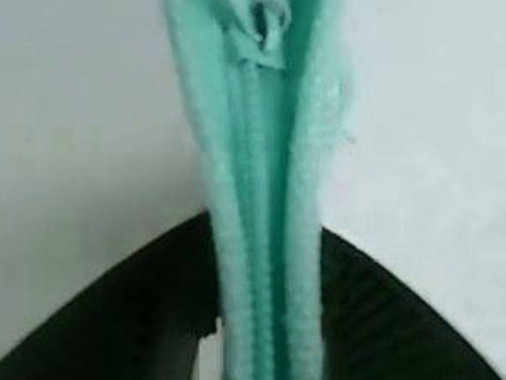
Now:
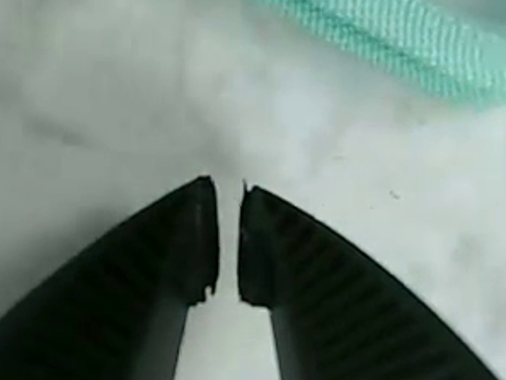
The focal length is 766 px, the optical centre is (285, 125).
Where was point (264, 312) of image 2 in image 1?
out of view
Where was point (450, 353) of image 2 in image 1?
on the gripper
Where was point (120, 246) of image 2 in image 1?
on the gripper
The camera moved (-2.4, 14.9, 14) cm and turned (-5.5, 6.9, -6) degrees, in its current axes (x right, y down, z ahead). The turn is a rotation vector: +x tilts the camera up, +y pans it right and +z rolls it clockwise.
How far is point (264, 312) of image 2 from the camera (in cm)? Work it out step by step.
Match in image 1: out of view, so can't triangulate
Depth: about 13.9 cm
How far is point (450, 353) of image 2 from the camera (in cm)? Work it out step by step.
Match in image 1: it moves with the camera, so can't triangulate
Depth: about 9.8 cm
